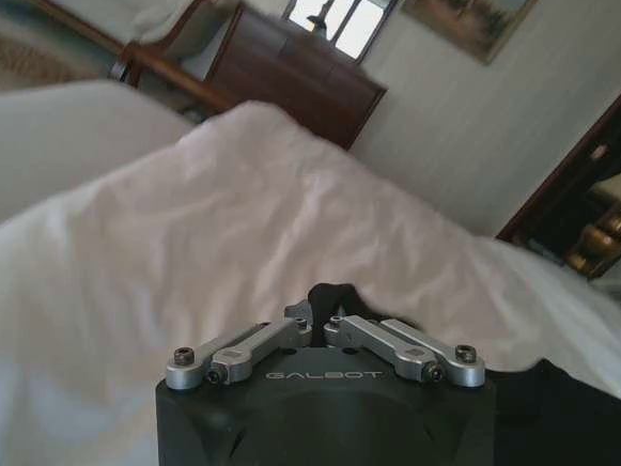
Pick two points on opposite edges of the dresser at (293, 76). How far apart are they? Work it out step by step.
Real span ≈ 111.9 cm
Edges: (222, 43), (371, 113)
Span in the image = √((371 - 222)² + (113 - 43)²) = 165 px
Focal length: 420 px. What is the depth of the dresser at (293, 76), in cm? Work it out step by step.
Distance from the camera = focal length · real span / span in the image = 420 · 111.9 / 165 = 284.8 cm
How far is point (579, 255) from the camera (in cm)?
228.5
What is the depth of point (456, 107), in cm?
327.6
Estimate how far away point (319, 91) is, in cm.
289.0
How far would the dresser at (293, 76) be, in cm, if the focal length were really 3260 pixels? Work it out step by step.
Distance from the camera = focal length · real span / span in the image = 3260 · 111.9 / 165 = 2210.9 cm
